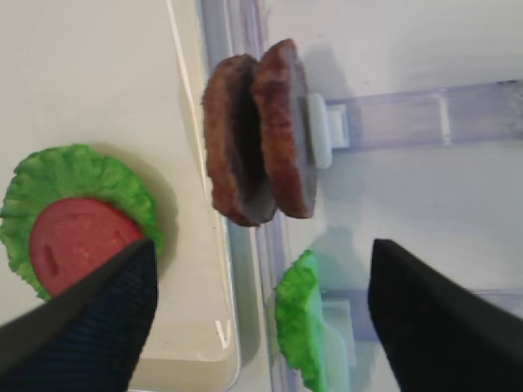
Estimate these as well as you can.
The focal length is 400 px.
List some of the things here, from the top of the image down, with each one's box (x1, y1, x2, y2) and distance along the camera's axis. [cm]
1. white plastic tray: [0, 0, 239, 392]; 27.9 cm
2. brown meat patty: [251, 39, 316, 218]; 16.3 cm
3. brown meat patty: [203, 55, 275, 226]; 18.3 cm
4. green lettuce leaf: [0, 145, 163, 300]; 27.9 cm
5. red tomato slice: [29, 198, 142, 296]; 26.8 cm
6. green lettuce leaf: [275, 251, 329, 392]; 19.3 cm

